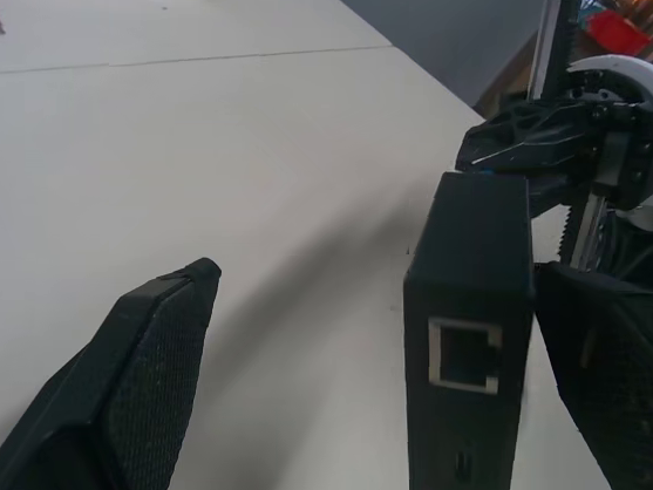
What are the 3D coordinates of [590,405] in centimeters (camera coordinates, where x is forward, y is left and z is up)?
(7.7, -4.5, -2.7)

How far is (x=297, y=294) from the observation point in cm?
23.5

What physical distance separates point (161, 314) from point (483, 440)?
6.0 centimetres

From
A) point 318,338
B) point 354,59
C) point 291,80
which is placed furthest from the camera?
point 354,59

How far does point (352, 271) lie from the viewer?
27.1cm

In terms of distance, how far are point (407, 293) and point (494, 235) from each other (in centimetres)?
2.2

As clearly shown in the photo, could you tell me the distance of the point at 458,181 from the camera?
0.108m

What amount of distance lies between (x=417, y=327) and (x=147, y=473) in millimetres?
47

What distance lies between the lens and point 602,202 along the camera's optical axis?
177 mm

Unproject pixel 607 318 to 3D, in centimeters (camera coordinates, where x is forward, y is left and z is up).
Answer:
(7.1, -4.4, -1.1)

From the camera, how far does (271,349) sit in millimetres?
204

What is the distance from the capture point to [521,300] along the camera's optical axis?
0.071 m

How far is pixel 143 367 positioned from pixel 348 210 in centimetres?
25.3

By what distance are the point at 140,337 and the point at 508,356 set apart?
0.188ft

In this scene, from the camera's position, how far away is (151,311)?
73 millimetres

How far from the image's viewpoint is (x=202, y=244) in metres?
0.226

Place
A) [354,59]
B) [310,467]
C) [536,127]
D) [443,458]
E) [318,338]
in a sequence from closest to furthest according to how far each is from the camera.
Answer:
[443,458]
[536,127]
[310,467]
[318,338]
[354,59]

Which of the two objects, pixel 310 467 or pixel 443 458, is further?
pixel 310 467

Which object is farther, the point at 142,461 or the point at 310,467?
the point at 310,467

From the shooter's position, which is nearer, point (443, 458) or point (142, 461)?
point (142, 461)

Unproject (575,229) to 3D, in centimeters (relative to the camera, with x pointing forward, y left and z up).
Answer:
(19.1, -10.4, 0.7)

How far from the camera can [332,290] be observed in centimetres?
25.1

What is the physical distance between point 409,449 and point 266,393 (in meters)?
0.106
